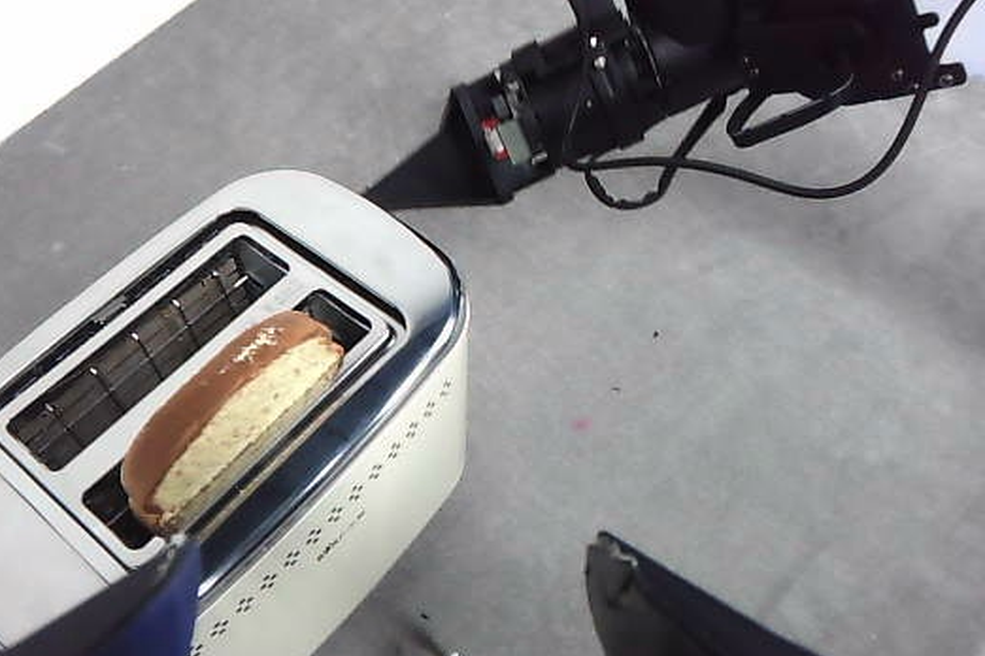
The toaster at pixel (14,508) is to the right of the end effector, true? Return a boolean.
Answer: False
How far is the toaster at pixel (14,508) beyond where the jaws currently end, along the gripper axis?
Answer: The toaster at pixel (14,508): 19.8 centimetres.
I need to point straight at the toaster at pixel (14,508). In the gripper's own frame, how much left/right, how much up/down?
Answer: Shift 15.6 centimetres to the left and 9.6 centimetres down.
